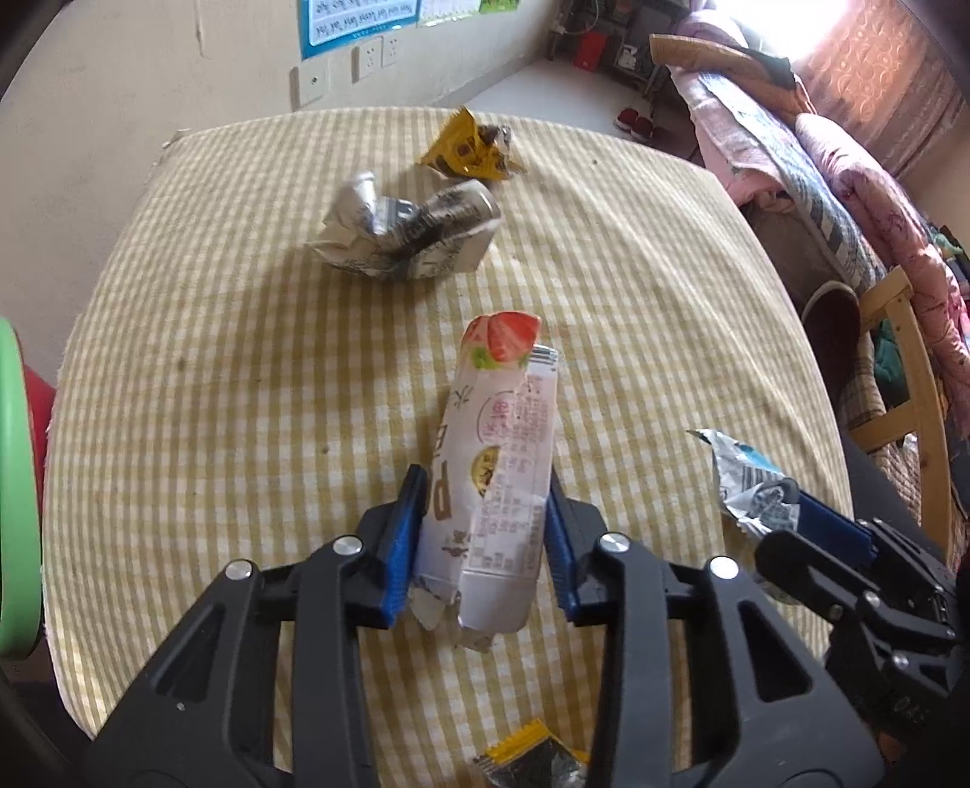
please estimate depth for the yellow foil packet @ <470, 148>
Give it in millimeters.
188

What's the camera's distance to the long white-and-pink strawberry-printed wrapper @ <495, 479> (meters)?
0.098

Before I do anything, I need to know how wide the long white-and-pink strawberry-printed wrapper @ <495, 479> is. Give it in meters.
0.033

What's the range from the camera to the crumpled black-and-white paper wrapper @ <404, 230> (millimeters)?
142

